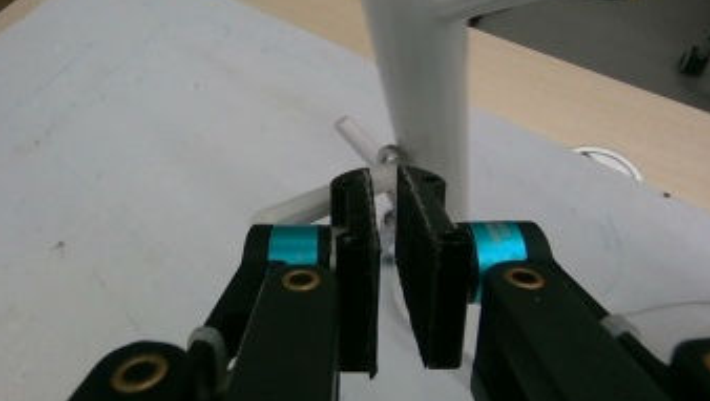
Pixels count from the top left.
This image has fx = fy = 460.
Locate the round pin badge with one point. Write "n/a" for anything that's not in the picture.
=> n/a
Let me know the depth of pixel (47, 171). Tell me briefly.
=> Somewhere near 0.351 m.
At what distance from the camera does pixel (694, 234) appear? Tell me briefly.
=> Looks like 0.239 m.
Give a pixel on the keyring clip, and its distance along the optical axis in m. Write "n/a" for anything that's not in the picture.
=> n/a
